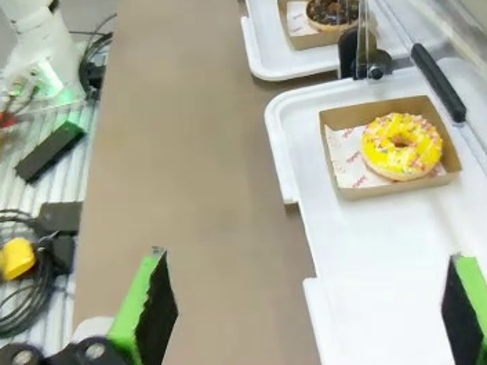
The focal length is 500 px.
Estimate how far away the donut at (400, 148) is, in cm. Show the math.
True size: about 9.2 cm
Edges: (362, 147), (442, 147)
Size in the image = 442 - 362 = 80 px
Distance = focal length * true size / size in the image = 500 * 9.2 / 80 = 57.5 cm
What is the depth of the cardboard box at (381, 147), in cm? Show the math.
True size: about 14.9 cm
Edges: (325, 157), (449, 137)
Size in the image = sqrt((449 - 325)^2 + (157 - 137)^2) = 126 px
Distance = focal length * true size / size in the image = 500 * 14.9 / 126 = 59.1 cm
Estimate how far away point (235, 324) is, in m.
0.469
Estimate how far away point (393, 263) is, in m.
0.485
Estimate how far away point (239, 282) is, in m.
0.503
